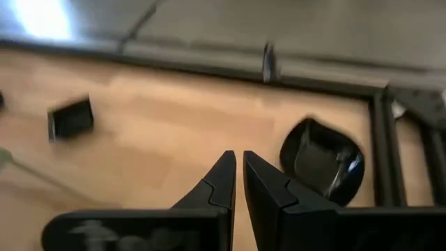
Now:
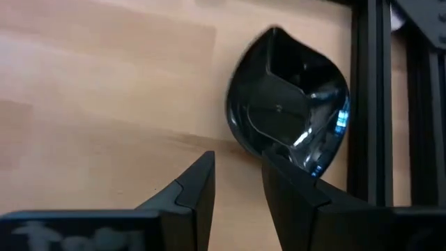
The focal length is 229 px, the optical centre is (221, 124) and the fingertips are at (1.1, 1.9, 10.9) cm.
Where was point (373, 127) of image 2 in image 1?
[389, 179]
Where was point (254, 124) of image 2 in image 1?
[297, 171]
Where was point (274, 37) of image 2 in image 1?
[309, 124]
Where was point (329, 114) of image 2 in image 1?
[345, 169]
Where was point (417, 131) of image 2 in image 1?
[435, 188]
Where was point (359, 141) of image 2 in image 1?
[380, 189]
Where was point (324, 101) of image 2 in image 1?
[341, 161]
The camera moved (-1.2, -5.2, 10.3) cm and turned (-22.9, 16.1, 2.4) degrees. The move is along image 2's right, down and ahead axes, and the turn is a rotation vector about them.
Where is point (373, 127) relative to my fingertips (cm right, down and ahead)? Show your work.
Same point in image 1: (389, 179)
Lens distortion: small
Corrected for the turn = (389, 179) rotated by (22.9, -16.1, -2.4) degrees = (304, 80)
Parallax in x = 304 - 373 = -69 px
Pixels from centre = 304 - 221 = 83 px
Depth = (focal length * move right - pixels from centre * move ahead) / parallax = (229 * (-1.2) - 83 * 10.3) / (-69) = (-274.8 - 854.9) / (-69) = -1129.7 / (-69) = 16.4 cm
Right of the camera ~ 11.1 cm
Down from the camera ~ 0.2 cm
From the fingertips = (right, down, depth) - fingertips = (11.1, 0.2, 16.4) - (1.1, 1.9, 10.9) = (10.0, -1.7, 5.5) cm
Between the fingers? no
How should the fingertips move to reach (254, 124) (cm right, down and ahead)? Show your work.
Same point in image 1: (297, 171)
Lens distortion: small
Corrected for the turn = (297, 171) rotated by (22.9, -16.1, -2.4) degrees = (229, 76)
Parallax in y = 76 - 124 = -48 px
Pixels from centre = 76 - 124 = -48 px
Depth = (focal length * move down - pixels from centre * move ahead) / parallax = (229 * (-5.2) - (-48) * 10.3) / (-48) = (-1190.8 - (-494.4)) / (-48) = -696.4 / (-48) = 14.5 cm
Right of the camera = (x - centre x) * depth / focal length = (254 - 221) * 14.5 / 229 = 2.1 cm
Down from the camera = (y - centre y) * depth / focal length = (124 - 124) * 14.5 / 229 = 0.0 cm
From the fingertips = (right, down, depth) - fingertips = (2.1, 0.0, 14.5) - (1.1, 1.9, 10.9) = (1.0, -1.9, 3.6) cm
Between the fingers? no
